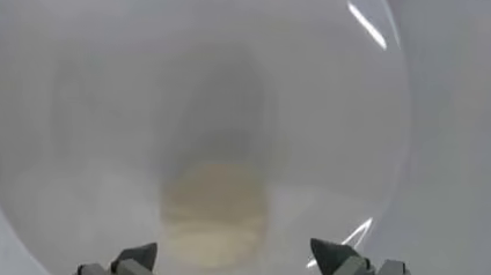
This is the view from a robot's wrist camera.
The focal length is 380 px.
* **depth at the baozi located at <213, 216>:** 29.7 centimeters
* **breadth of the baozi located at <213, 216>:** 8.4 centimeters
